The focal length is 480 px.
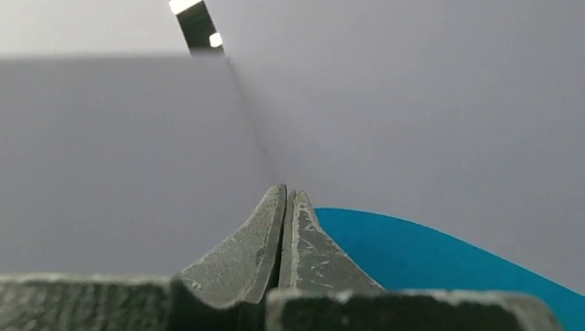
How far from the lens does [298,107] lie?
1.939 feet

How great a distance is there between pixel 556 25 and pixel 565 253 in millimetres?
208

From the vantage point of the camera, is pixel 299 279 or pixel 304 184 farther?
pixel 304 184

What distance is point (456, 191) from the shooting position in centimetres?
49.0

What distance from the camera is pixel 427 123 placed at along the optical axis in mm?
495

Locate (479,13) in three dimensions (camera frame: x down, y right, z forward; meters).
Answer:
(-0.145, 0.179, 0.441)

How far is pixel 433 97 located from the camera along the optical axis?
0.486 m

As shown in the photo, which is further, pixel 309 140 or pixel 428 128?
pixel 309 140

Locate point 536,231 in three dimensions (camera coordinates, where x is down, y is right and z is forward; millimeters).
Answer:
(63, 234, 448)

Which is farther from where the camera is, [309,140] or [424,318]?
[309,140]

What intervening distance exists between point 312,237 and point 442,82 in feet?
1.366

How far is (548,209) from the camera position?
0.438m

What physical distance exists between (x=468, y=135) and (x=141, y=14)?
1.505 ft

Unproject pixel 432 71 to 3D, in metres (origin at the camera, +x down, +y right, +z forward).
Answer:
(-0.097, 0.144, 0.480)

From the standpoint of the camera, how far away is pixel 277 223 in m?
0.110

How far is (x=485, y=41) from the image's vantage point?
444mm

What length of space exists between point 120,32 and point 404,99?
41.9 cm

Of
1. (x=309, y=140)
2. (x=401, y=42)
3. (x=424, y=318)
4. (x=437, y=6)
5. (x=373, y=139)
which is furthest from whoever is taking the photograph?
(x=309, y=140)

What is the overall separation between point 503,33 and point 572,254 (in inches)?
8.42

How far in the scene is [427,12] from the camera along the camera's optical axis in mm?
470

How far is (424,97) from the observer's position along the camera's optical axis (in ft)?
1.613

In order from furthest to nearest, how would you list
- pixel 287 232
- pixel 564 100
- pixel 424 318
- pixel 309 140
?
1. pixel 309 140
2. pixel 564 100
3. pixel 287 232
4. pixel 424 318

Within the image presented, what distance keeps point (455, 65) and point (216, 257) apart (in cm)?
43.0
